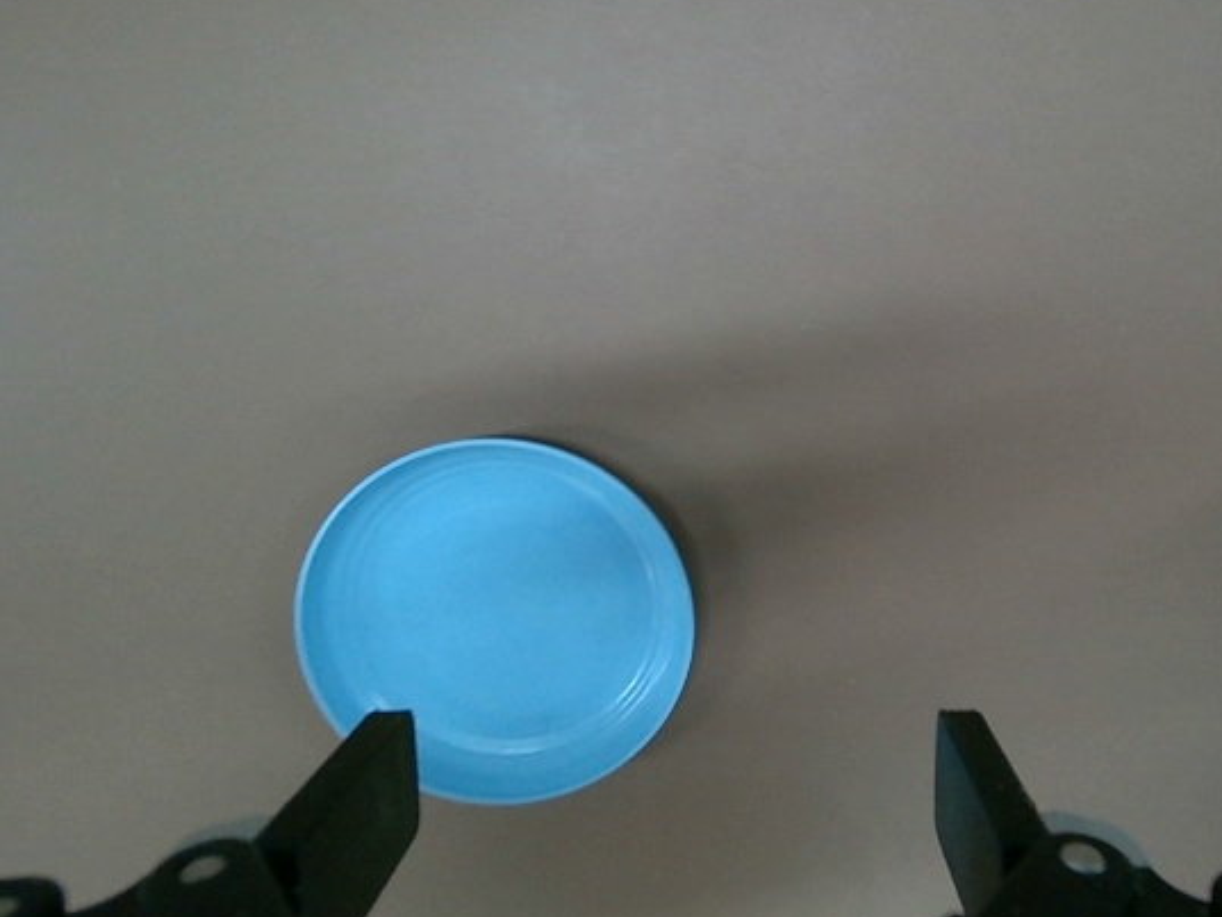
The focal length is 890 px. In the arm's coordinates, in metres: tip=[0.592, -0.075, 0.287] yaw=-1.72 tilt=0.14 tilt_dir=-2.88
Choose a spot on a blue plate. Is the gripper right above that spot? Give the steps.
Blue plate: at (492, 590)
Going straight down, the gripper lands at: (680, 390)
Gap right in the image ≈ -0.102 m
Gap up in the image ≈ -0.101 m
Image right, in the arm's axes = (cos(yaw), sin(yaw)) = (cos(-1.72), sin(-1.72)) = (-0.149, -0.989)
Image up, in the arm's axes = (-sin(yaw), cos(yaw)) = (0.989, -0.149)
Move = gap right × image right + gap up × image up = -0.102 × (-0.149, -0.989) + (-0.101) × (0.989, -0.149) = (-0.085, 0.116) m
Goal = tip + move = (0.592, -0.075) + (-0.085, 0.116) = (0.507, 0.041) m
Length of the move = √((-0.085)² + 0.116²) = 0.144 m
Lined up (within 0.02 m)? 0.144 ≥ 0.02, so no
